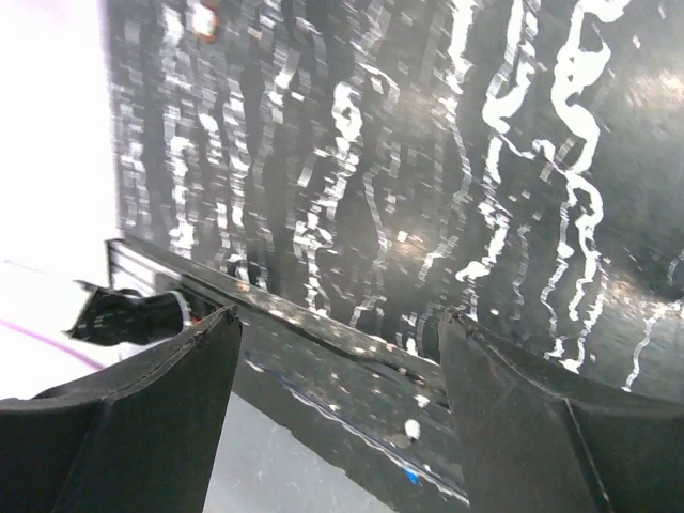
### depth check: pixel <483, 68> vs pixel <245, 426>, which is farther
Pixel <245, 426>

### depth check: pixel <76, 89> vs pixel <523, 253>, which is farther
Pixel <76, 89>

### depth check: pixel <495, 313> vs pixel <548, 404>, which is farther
Pixel <495, 313>

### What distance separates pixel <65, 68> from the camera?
669 millimeters

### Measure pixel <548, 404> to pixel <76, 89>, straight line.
835 millimeters

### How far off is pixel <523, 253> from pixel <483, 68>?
117 millimeters

